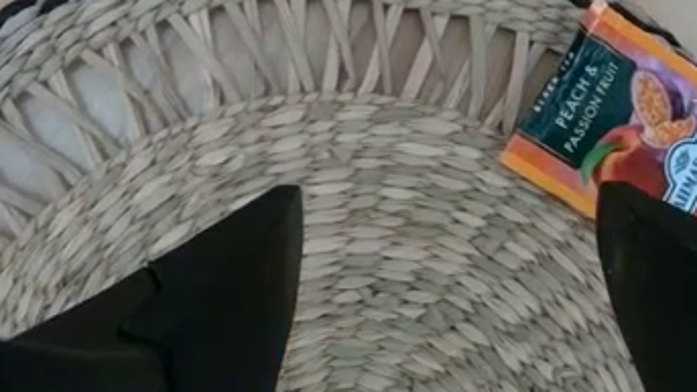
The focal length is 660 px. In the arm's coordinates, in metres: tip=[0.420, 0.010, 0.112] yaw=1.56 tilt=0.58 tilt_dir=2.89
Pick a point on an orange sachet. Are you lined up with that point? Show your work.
Orange sachet: pixel (635, 116)
Going straight down, the gripper lands at: (375, 231)
Error right in the image ≈ 0.085 m
Error up in the image ≈ 0.038 m
Image right, in the arm's axes = (cos(yaw), sin(yaw)) = (cos(1.56), sin(1.56)) = (0.011, 1.000)
Image up, in the arm's axes = (-sin(yaw), cos(yaw)) = (-1.000, 0.011)
Move = error right × image right + error up × image up = 0.085 × (0.011, 1.000) + 0.038 × (-1.000, 0.011) = (-0.037, 0.085) m
Goal = tip + move = (0.420, 0.010) + (-0.037, 0.085) = (0.383, 0.095) m
Length of the move = √((-0.037)² + 0.085²) = 0.093 m
Lined up (within 0.02 m)? 0.093 ≥ 0.02, so no
